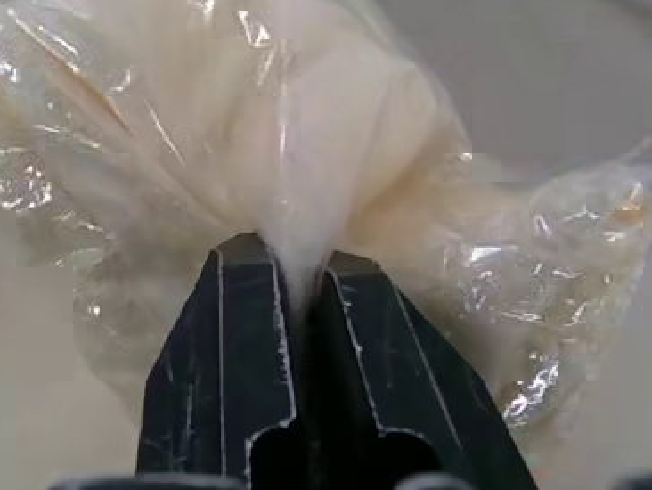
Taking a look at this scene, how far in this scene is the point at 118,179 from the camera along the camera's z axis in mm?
107

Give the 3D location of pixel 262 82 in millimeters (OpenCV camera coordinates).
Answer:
(-10, -24, 105)

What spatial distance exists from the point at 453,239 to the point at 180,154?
0.141 ft

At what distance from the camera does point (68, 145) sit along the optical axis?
0.350 ft

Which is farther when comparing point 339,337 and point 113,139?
point 113,139

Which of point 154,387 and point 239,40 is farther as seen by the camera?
point 239,40

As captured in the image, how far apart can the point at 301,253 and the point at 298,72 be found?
0.03 metres

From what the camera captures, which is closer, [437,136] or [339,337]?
[339,337]

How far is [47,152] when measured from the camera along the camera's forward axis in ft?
0.36

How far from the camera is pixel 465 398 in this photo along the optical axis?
0.07 meters

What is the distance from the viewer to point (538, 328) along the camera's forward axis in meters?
0.11

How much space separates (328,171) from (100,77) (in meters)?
0.04

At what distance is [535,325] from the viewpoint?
112 millimetres

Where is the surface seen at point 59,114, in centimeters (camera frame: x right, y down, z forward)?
(-4.2, -2.0, 10.6)

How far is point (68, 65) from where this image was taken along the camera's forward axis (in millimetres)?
105

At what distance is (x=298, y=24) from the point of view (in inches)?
4.27

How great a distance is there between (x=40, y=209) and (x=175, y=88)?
0.107 ft

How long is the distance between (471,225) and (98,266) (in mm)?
60

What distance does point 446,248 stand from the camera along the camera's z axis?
109mm

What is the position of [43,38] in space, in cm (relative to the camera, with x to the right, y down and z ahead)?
(-4.4, -3.3, 10.7)
